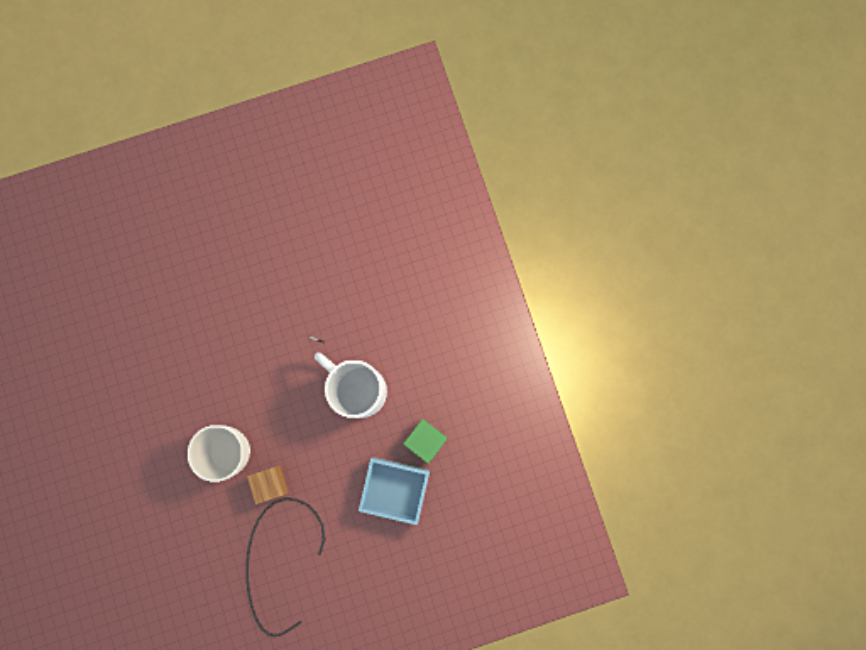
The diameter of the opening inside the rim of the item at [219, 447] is 6.6 centimetres.
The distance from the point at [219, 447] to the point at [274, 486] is 10.3 centimetres.
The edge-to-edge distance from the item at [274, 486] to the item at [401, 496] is 10.1 centimetres.
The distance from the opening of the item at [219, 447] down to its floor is 7.2 centimetres.
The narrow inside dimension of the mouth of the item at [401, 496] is 6.1 centimetres.
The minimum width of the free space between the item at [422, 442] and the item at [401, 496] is 1.0 centimetres.
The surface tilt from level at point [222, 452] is 1°.
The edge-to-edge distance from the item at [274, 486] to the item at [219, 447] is 1.1 centimetres.
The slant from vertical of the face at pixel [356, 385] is 90°.
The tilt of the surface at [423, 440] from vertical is 90°.
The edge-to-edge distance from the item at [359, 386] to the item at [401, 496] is 5.5 centimetres.
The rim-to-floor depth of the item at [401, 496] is 4.0 centimetres.
